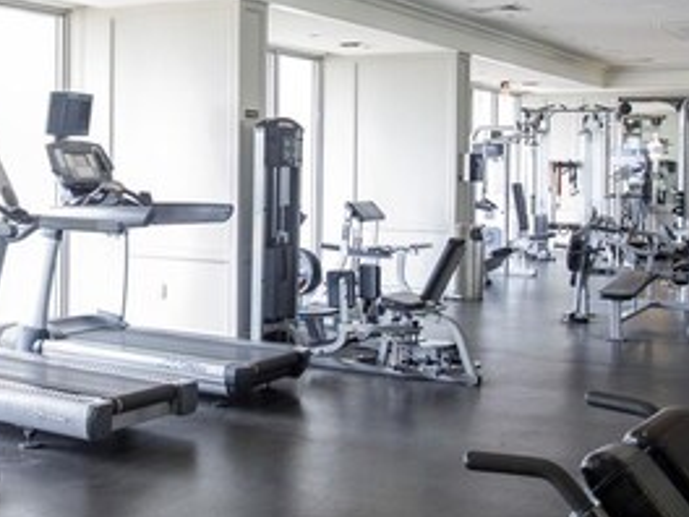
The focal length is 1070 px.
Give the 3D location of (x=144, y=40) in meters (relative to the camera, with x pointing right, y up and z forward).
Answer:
(-1.57, 1.72, 8.27)

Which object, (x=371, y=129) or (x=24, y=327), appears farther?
(x=371, y=129)

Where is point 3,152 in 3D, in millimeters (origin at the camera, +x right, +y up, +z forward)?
(-2720, 837, 8281)

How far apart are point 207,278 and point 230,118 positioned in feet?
4.06

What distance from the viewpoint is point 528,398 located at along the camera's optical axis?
703cm

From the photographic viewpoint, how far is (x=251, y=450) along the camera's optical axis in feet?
18.1

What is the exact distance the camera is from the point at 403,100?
12101mm

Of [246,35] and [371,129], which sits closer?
[246,35]

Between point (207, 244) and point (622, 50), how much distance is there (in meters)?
8.98

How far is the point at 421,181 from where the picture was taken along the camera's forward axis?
1213cm

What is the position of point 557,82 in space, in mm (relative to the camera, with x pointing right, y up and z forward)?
(3069, 2611, 16315)

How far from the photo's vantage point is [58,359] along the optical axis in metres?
6.53

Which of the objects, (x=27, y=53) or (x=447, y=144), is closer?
(x=27, y=53)

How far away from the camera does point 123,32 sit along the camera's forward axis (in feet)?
27.5

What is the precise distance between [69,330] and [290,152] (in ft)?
6.98

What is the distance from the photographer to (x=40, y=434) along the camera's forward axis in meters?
5.51

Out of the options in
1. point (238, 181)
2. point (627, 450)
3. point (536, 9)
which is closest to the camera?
point (627, 450)

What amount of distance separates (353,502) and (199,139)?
4041 millimetres

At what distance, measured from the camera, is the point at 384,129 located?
12.2 m

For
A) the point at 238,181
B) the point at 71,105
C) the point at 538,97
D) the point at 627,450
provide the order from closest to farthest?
the point at 627,450
the point at 71,105
the point at 238,181
the point at 538,97

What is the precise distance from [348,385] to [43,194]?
3.15 meters

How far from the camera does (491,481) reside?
16.7 feet

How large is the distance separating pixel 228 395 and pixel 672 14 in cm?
725
